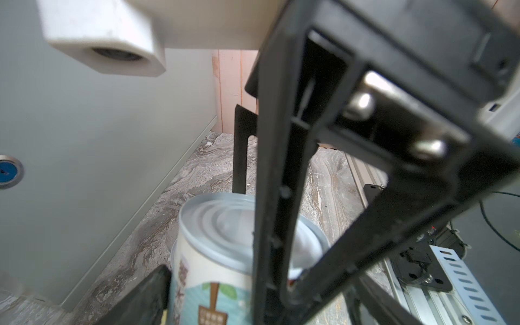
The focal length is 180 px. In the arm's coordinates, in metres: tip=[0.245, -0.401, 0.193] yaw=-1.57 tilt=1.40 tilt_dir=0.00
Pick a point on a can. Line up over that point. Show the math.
Can: at (212, 251)
Where the gripper would land: (253, 273)
Gap right in the image ≈ -0.015 m
Gap up in the image ≈ -0.010 m, after correcting for the viewing angle (in raw pixels, the point is above the landing spot)
Image right, in the arm's axes = (cos(yaw), sin(yaw)) = (cos(-1.57), sin(-1.57)) = (0.001, -1.000)
Image up, in the arm's axes = (-sin(yaw), cos(yaw)) = (1.000, 0.001)
Move = gap right × image right + gap up × image up = -0.015 × (0.001, -1.000) + (-0.010) × (1.000, 0.001) = (-0.010, 0.015) m
Goal = tip + move = (0.245, -0.401) + (-0.010, 0.015) = (0.235, -0.386) m
Distance to move = √((-0.010)² + 0.015²) = 0.018 m
Lined up before moving (within 0.02 m)? 0.018 < 0.02, so yes
